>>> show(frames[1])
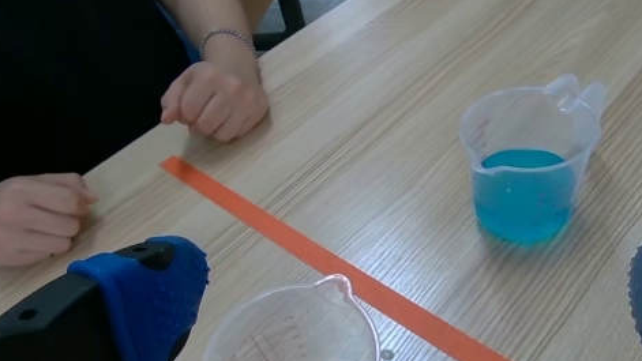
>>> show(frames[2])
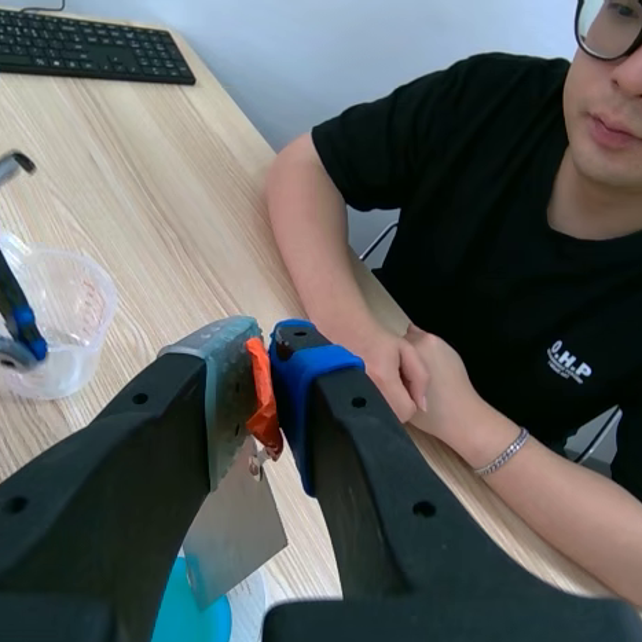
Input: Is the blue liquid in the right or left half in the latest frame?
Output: left
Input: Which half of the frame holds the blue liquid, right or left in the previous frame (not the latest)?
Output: right
